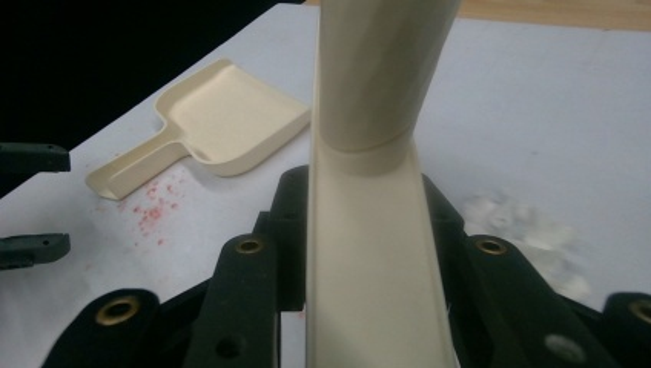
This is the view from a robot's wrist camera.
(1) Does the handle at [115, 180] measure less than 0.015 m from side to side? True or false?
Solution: False.
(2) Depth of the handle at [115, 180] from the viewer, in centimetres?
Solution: That's 27.3 cm.
